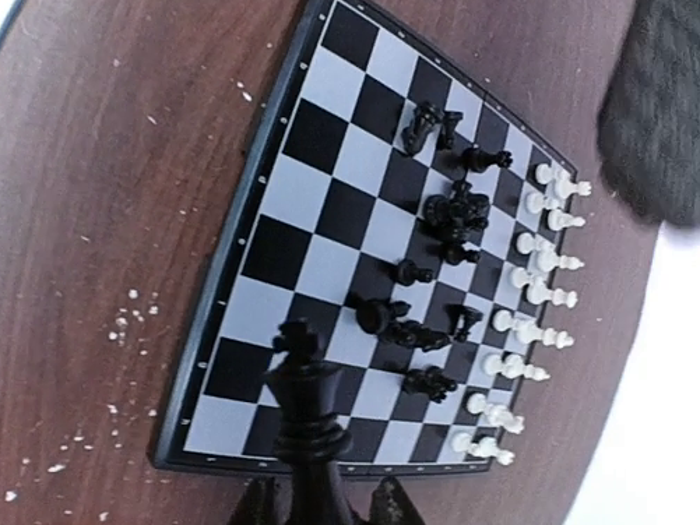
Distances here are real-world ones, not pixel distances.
As the crow flies, the point at (x=376, y=298) to the point at (x=59, y=510) is 217 millimetres.
Measured from the camera, the farther of the point at (x=431, y=169) and the point at (x=99, y=398) is the point at (x=431, y=169).
In the comparison between the point at (x=218, y=317) and the point at (x=538, y=24), the closer to the camera is the point at (x=218, y=317).
In camera coordinates, the point at (x=366, y=380) has a depth of 278 millimetres.
Measured from the camera, the point at (x=376, y=298) is 272 millimetres away.
